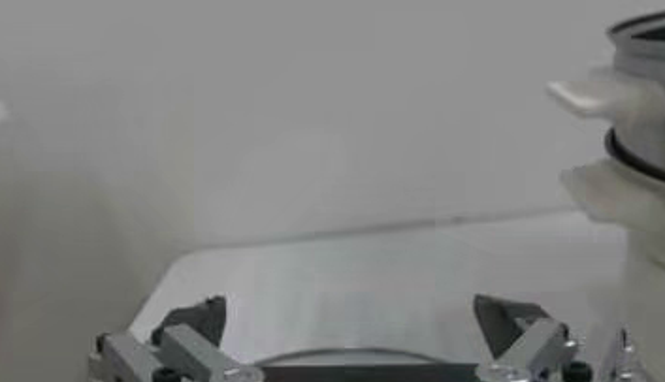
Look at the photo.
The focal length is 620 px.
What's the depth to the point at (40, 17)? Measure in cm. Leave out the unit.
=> 64.9
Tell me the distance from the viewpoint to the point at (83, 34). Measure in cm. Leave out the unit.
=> 65.3
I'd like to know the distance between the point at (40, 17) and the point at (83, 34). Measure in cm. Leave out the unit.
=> 5.0
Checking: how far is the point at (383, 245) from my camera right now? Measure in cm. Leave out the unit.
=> 66.2
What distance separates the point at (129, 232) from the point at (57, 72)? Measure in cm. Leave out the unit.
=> 19.8
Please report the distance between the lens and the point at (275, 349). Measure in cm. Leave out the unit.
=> 49.4
